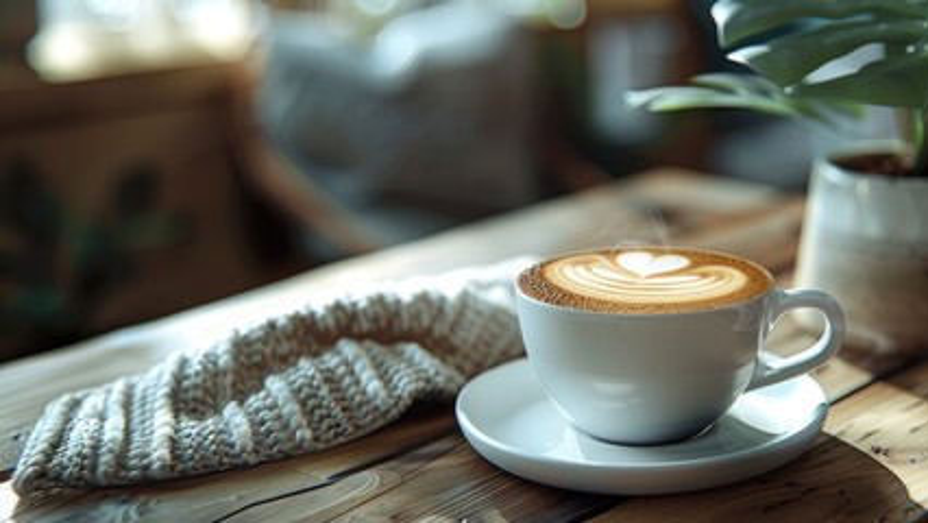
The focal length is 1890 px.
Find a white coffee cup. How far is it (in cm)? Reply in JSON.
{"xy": [661, 354], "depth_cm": 79.8}
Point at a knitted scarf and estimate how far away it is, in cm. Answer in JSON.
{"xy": [279, 384], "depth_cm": 88.3}
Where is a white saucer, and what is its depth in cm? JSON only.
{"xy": [632, 469], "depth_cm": 79.5}
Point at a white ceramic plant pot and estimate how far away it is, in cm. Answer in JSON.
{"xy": [909, 253], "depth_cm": 96.4}
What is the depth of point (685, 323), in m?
0.79
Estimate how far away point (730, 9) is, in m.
0.92
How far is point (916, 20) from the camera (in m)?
0.93
